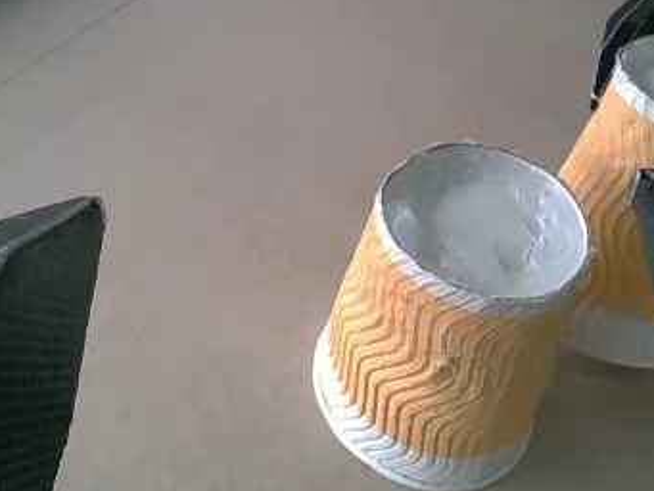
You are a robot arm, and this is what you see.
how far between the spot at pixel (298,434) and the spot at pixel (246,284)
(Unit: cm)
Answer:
about 5.9 cm
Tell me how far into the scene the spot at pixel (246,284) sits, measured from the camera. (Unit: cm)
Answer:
about 27.0 cm
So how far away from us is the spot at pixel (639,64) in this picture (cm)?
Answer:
about 21.1 cm
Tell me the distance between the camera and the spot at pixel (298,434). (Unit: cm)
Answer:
about 23.5 cm
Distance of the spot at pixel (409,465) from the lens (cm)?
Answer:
about 22.2 cm
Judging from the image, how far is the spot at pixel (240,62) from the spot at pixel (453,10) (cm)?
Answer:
about 12.1 cm
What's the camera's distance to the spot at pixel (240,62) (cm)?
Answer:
about 35.0 cm
